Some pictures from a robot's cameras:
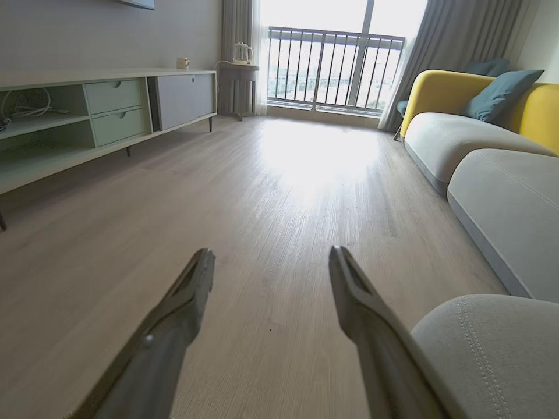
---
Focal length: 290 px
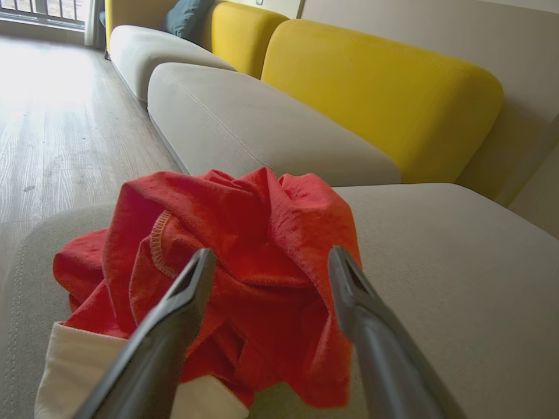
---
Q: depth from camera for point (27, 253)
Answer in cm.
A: Measured from the camera, point (27, 253) is 29.8cm away.
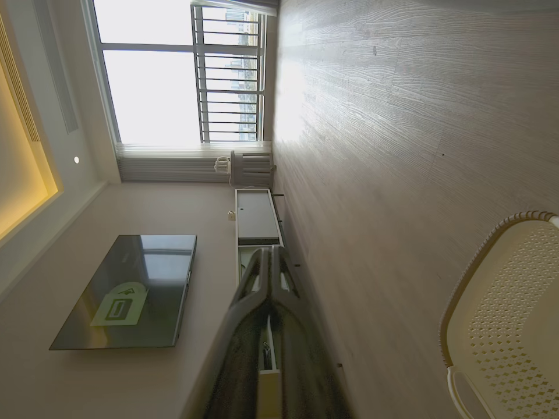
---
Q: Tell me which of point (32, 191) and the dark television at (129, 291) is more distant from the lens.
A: Checking point (32, 191) against the dark television at (129, 291), the farther from the camera turns out to be point (32, 191).
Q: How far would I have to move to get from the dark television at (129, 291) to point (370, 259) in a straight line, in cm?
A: Between the dark television at (129, 291) and point (370, 259), the distance is 179.1cm.
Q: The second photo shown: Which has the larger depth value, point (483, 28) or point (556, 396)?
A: Depth comparison of point (483, 28) and point (556, 396): the farther is point (483, 28).
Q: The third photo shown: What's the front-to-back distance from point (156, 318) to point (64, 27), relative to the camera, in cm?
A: Relative to point (156, 318), point (64, 27) is further back by 120.0cm.
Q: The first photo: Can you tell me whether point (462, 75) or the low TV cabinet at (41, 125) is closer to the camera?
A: Measured from the camera, the closer of point (462, 75) and the low TV cabinet at (41, 125) is the low TV cabinet at (41, 125).
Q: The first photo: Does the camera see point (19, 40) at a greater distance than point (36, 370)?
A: yes
